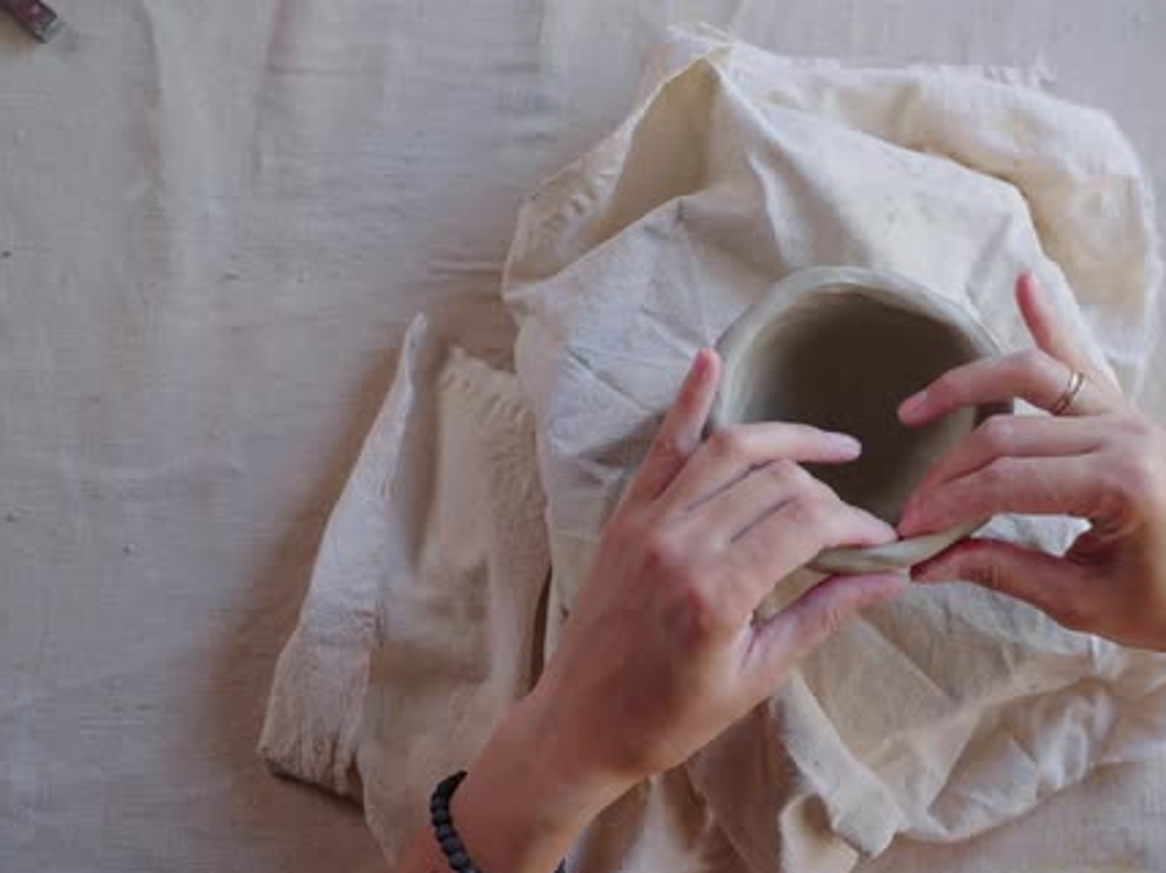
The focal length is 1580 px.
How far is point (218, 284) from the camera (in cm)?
73.4
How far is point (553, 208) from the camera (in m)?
0.659
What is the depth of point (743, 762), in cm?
59.0
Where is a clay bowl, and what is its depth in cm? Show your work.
Pixel: (854, 387)
Edges: (797, 273), (936, 553)
Span in the image = sqrt((936 - 797)^2 + (553 - 273)^2) = 313 px
Physical span: about 10.9 cm
Depth = focal length * physical span / span in the image = 1580 * 10.9 / 313 = 55.0 cm
